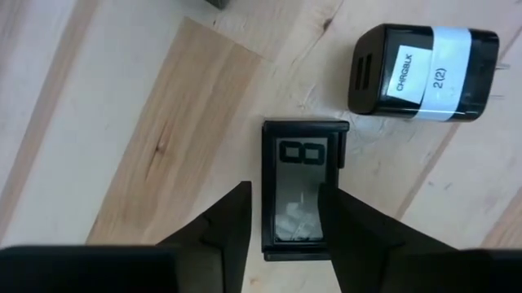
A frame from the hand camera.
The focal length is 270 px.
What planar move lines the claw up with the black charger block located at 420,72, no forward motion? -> right by 1.7 inches, up by 1.9 inches
